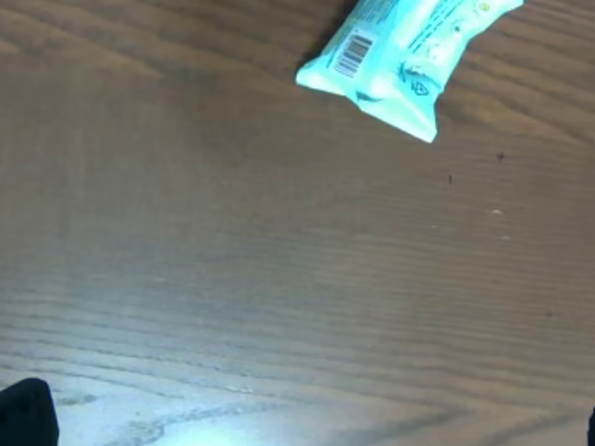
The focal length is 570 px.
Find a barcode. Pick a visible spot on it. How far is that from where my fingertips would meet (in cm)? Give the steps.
Where the fingertips would meet: pixel (314, 413), depth ≈ 9.5 cm
Barcode: pixel (359, 44), depth ≈ 30.8 cm
Forward = object depth − fingertip depth = 30.8 − 9.5 = 21.3 cm
Right of the fingertips ≈ 2.3 cm
Down from the fingertips ≈ -12.6 cm
Straight-line distance = √(forward² + right² + down²) = √(21.3² + 2.3² + (-12.6)²) = 24.9 cm
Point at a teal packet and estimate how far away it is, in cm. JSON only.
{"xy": [432, 2], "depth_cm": 31.8}
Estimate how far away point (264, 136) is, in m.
0.331
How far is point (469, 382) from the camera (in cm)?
35.7
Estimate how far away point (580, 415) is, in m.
0.374
